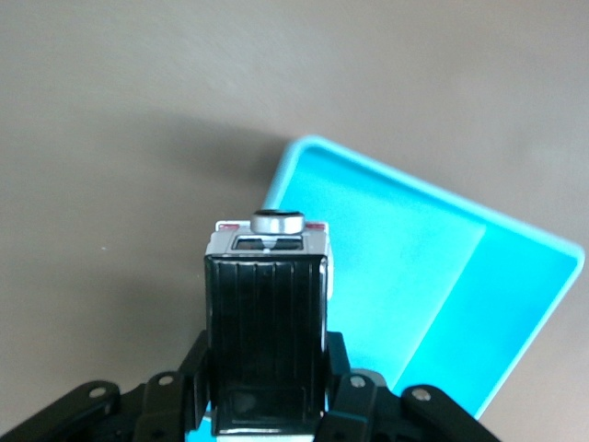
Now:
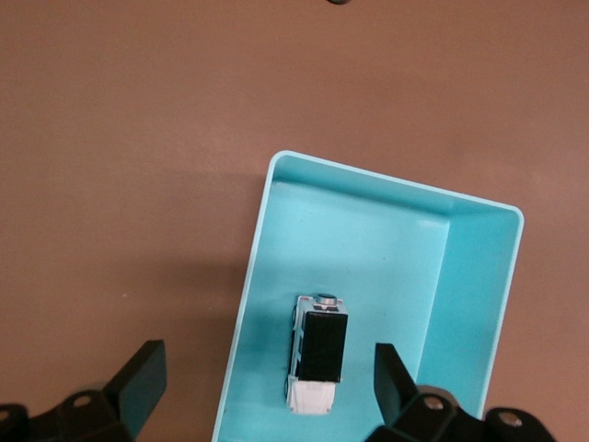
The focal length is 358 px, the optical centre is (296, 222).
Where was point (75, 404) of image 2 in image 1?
on the gripper
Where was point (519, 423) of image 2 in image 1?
on the gripper
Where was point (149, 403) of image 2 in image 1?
on the gripper
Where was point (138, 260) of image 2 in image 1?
[106, 218]
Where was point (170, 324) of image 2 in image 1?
[139, 294]
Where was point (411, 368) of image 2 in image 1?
[394, 376]
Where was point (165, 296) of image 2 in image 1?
[135, 263]
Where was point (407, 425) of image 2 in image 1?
on the gripper
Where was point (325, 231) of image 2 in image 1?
[335, 222]
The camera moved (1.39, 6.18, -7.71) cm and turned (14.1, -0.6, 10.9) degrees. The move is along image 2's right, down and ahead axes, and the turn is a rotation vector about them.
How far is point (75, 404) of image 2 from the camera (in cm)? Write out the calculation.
Same point in image 1: it moves with the camera, so can't triangulate
Depth by eye: about 10.4 cm
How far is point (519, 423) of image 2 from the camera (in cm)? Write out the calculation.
Same point in image 1: it moves with the camera, so can't triangulate
Depth by eye: about 9.3 cm
